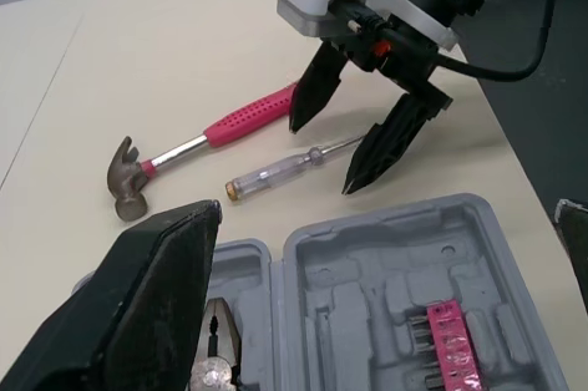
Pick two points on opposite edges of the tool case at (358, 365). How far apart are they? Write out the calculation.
Physical size ~ 14.4 cm
Edges: (242, 390), (541, 326)
Size in the image = sqrt((541 - 242)**2 + (390 - 326)**2) = 306 px
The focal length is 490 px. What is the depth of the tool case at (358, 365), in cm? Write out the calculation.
Depth = focal length * physical size / size in the image = 490 * 14.4 / 306 = 23.1 cm
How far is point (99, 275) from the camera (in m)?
0.066
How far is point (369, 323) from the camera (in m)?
0.245
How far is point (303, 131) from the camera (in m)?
0.377
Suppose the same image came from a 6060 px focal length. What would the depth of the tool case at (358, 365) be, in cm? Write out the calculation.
Depth = focal length * physical size / size in the image = 6060 * 14.4 / 306 = 285.2 cm
